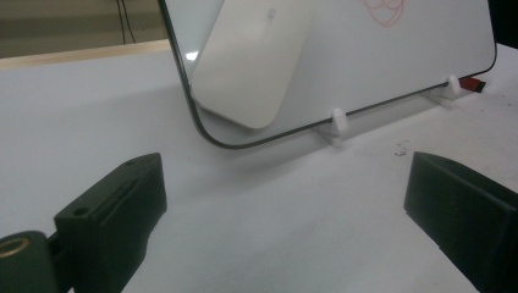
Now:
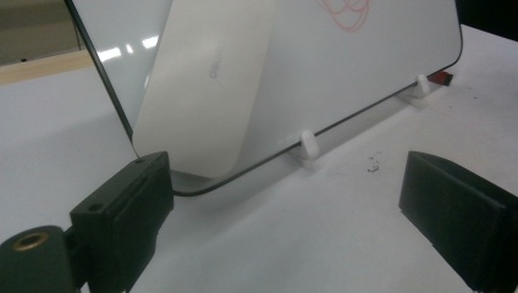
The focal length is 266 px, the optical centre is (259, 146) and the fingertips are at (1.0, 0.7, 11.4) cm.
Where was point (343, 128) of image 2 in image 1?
[373, 116]
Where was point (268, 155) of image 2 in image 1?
[301, 125]
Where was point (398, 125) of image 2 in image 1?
[427, 120]
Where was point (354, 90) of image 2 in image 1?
[385, 80]
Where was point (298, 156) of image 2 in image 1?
[328, 135]
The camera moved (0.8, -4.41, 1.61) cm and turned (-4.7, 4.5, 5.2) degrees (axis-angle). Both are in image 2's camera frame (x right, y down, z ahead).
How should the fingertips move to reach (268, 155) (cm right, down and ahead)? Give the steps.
In image 1: (301, 125)
Lens distortion: small
Without the rotation = (301, 125) rotated by (4.7, -4.5, -5.2) degrees = (277, 100)
Disparity in y = 100 - 155 = -55 px
Pixels from centre = 100 - 146 = -46 px
Depth = (focal length * move down - pixels from centre * move ahead) / disparity = (266 * (-4.41) - (-46) * 1.61) / (-55) = (-1173.06 - (-74.06)) / (-55) = -1099 / (-55) = 20.0 cm
Right of the camera = (x - centre x) * depth / focal length = (268 - 259) * 20.0 / 266 = 0.7 cm
Down from the camera = (y - centre y) * depth / focal length = (155 - 146) * 20.0 / 266 = 0.7 cm
Offset = (right, down, depth) - fingertips = (0.7, 0.7, 20.0) - (1.0, 0.7, 11.4) = (-0.3, 0.0, 8.6) cm
If I closed now, would that point be between the fingertips? no
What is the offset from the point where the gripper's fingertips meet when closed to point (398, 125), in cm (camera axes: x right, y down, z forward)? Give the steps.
In image 1: (427, 120)
Lens distortion: small
Without the rotation = (427, 120) rotated by (4.7, -4.5, -5.2) degrees = (397, 86)
Disparity in y = 86 - 125 = -39 px
Pixels from centre = 86 - 146 = -60 px
Depth = (focal length * move down - pixels from centre * move ahead) / disparity = (266 * (-4.41) - (-60) * 1.61) / (-39) = (-1173.06 - (-96.6)) / (-39) = -1076.46 / (-39) = 27.6 cm
Right of the camera ~ 14.6 cm
Down from the camera ~ -2.2 cm
Offset = (right, down, depth) - fingertips = (14.6, -2.2, 27.6) - (1.0, 0.7, 11.4) = (13.6, -2.9, 16.2) cm
If I closed now, would that point be between the fingertips? no
